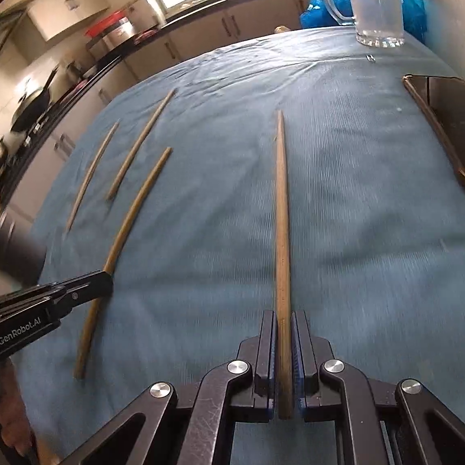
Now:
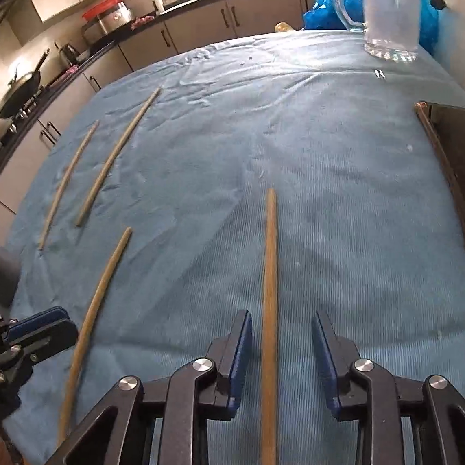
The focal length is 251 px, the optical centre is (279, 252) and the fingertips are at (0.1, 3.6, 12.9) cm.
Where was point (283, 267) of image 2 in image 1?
[297, 199]
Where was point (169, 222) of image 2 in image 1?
[194, 183]
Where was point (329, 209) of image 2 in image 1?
[333, 156]
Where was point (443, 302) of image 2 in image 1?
[443, 219]
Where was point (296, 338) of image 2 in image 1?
[311, 251]
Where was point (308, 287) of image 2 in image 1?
[320, 211]
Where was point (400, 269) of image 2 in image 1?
[400, 195]
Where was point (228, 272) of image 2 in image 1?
[250, 210]
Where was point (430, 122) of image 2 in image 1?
[416, 89]
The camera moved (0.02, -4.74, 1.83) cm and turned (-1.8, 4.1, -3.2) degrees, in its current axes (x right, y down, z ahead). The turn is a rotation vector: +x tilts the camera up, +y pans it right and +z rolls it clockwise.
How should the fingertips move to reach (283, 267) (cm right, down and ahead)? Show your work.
In image 1: (297, 199)
Lens distortion: small
With the camera's turn undone = (297, 199) rotated by (1.8, -4.1, 3.2) degrees = (282, 191)
Disparity in y = 191 - 267 = -76 px
Pixels from centre = 191 - 252 = -61 px
Depth = (focal length * move down - pixels from centre * move ahead) / disparity = (251 * (-4.74) - (-61) * 1.83) / (-76) = (-1189.74 - (-111.63)) / (-76) = -1078.11 / (-76) = 14.2 cm
Right of the camera = (x - centre x) * depth / focal length = (283 - 279) * 14.2 / 251 = 0.2 cm
Down from the camera = (y - centre y) * depth / focal length = (267 - 252) * 14.2 / 251 = 0.8 cm
Offset = (right, down, depth) - fingertips = (0.2, 0.8, 14.2) - (0.1, 3.6, 12.9) = (0.1, -2.8, 1.3) cm
Between the fingers? no
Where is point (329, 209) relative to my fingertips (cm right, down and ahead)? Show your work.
In image 1: (333, 156)
Lens distortion: too large to triangulate
Estimated depth: about 15.5 cm
Right of the camera = (x - centre x) * depth / focal length = (329 - 279) * 15.5 / 251 = 3.1 cm
Down from the camera = (y - centre y) * depth / focal length = (209 - 252) * 15.5 / 251 = -2.7 cm
Offset = (right, down, depth) - fingertips = (3.1, -2.7, 15.5) - (0.1, 3.6, 12.9) = (3.0, -6.3, 2.6) cm
Between the fingers? no
